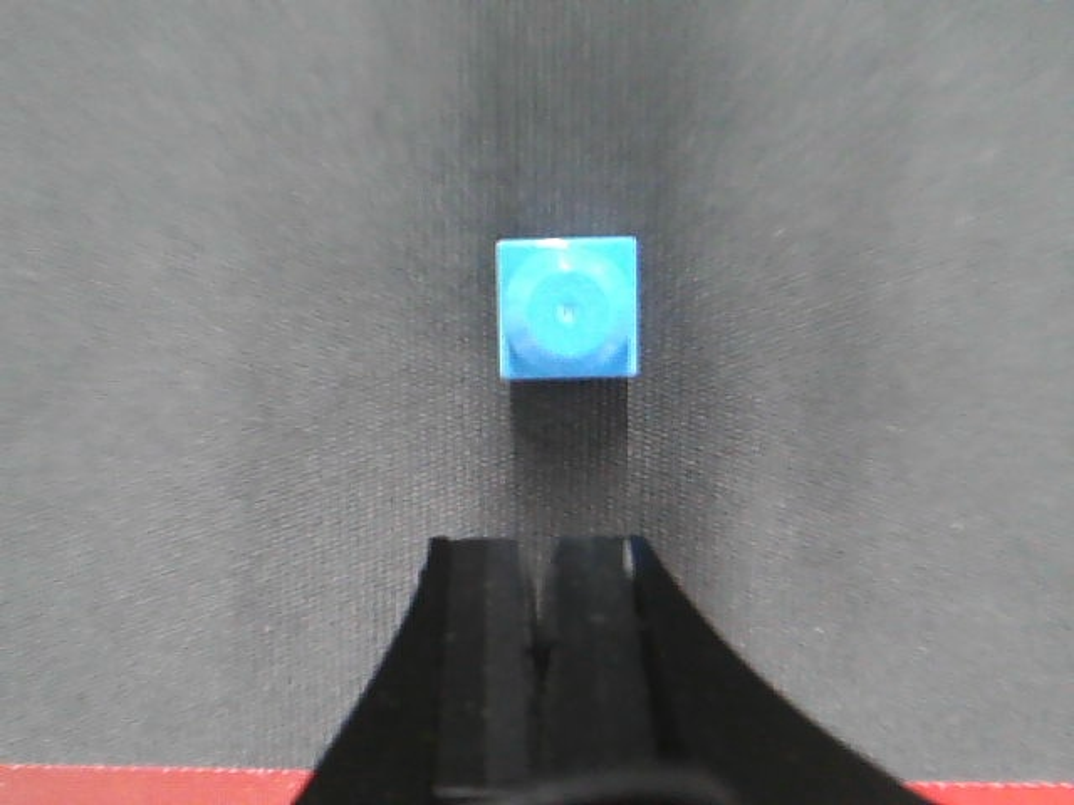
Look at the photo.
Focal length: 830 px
Query: How far from the camera would you say the blue block is? Use cm. Leave out the unit.
Result: 19.5
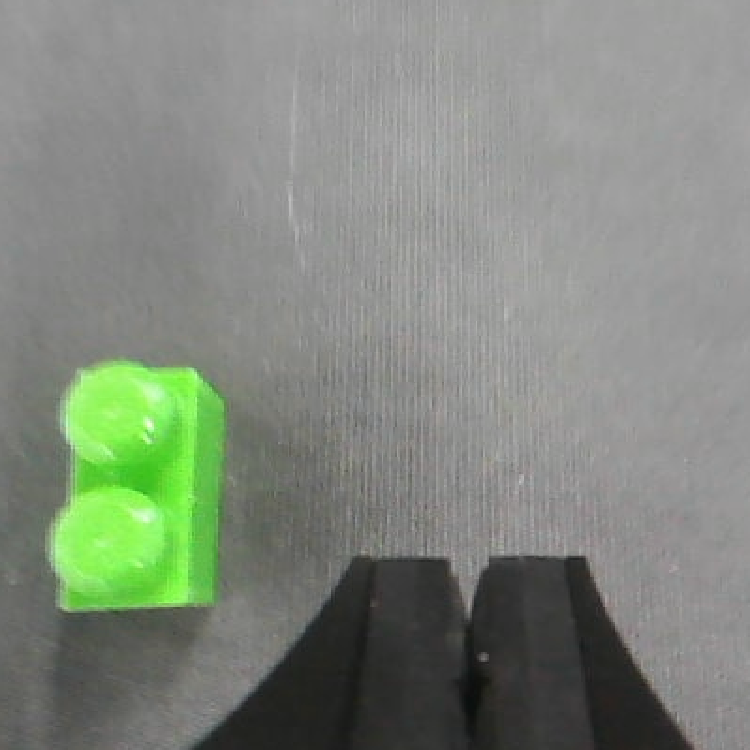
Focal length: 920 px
Query: How far from the camera would you say the green block is? Use cm. Leave out the unit.
Result: 22.9
